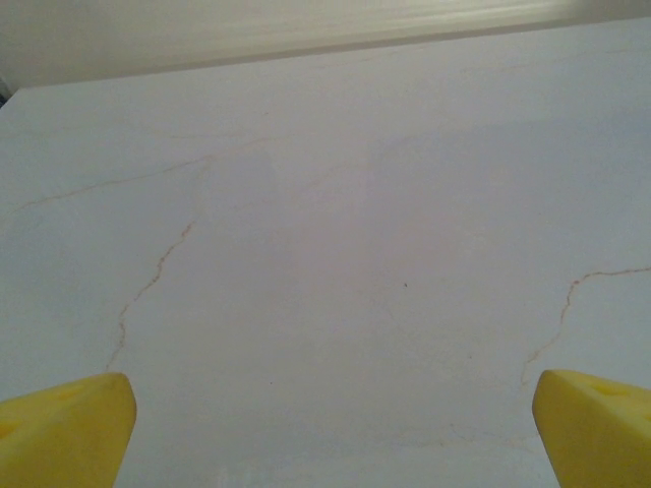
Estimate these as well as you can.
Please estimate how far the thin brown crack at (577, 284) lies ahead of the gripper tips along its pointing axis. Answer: 9.3 centimeters
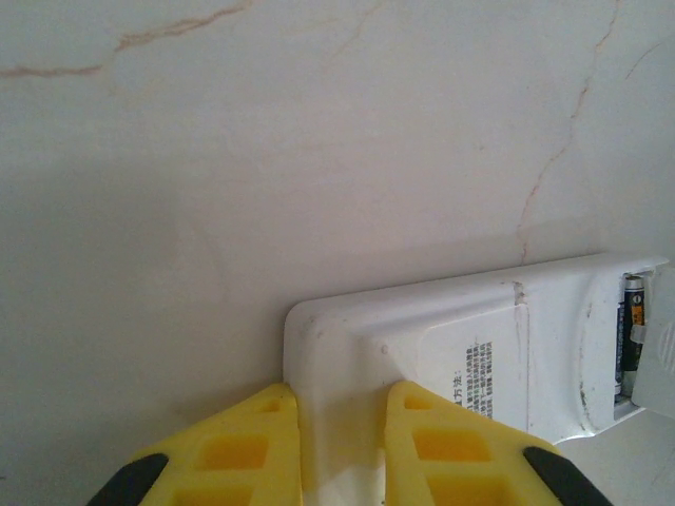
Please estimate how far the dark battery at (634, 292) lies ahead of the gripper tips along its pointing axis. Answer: 5.0 centimeters
